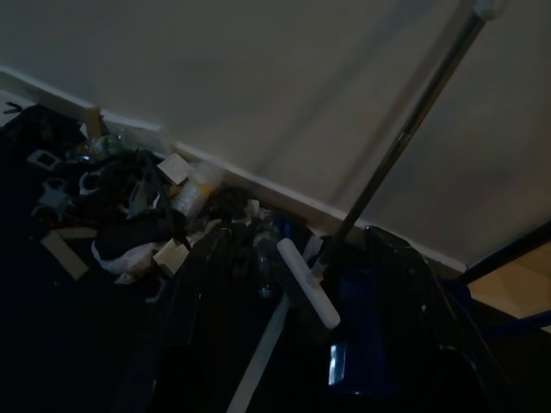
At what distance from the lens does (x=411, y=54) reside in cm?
41.6

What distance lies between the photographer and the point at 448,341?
0.066 metres

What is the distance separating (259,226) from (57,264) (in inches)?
15.57

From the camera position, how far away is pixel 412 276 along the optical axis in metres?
0.080

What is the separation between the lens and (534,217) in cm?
54.2

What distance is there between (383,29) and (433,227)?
0.390 metres

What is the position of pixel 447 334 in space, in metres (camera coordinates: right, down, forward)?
(0.032, 0.025, 0.067)

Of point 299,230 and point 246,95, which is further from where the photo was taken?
point 299,230

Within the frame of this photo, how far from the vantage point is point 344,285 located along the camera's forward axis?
0.740 m

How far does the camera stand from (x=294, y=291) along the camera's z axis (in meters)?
0.670

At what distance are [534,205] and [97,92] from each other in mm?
822

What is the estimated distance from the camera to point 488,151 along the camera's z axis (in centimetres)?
48.0

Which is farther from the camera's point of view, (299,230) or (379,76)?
(299,230)

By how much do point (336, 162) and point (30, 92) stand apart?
2.407 feet

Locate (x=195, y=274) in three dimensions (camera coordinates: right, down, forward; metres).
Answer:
(-0.020, 0.016, 0.082)

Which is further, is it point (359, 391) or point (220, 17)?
point (359, 391)

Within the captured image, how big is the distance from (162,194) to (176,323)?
68.2 centimetres

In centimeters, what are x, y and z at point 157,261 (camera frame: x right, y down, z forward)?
(-22.7, 10.3, 65.3)

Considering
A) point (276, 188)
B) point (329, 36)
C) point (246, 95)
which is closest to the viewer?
point (329, 36)

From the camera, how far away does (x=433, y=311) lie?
0.071 metres

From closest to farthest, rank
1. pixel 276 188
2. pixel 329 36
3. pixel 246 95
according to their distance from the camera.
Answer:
pixel 329 36
pixel 246 95
pixel 276 188

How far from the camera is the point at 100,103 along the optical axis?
29.80 inches

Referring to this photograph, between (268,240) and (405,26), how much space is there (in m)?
0.453
